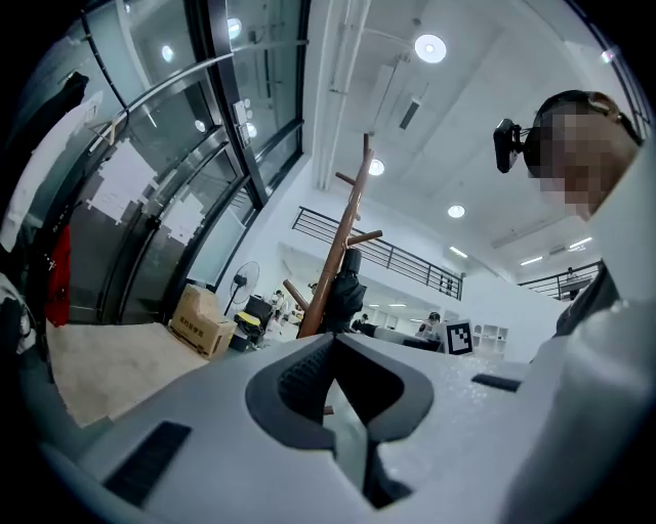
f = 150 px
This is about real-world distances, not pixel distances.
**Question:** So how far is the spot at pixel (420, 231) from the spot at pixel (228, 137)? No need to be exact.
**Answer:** roughly 5.7 m

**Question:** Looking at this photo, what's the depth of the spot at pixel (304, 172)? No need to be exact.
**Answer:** roughly 3.6 m

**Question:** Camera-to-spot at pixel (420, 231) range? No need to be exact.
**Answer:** roughly 4.9 m

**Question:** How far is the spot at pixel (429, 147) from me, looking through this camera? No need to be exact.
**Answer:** roughly 2.9 m

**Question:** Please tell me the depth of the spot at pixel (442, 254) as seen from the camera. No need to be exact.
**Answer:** roughly 4.8 m

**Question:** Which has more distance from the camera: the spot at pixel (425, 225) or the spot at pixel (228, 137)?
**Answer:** the spot at pixel (425, 225)

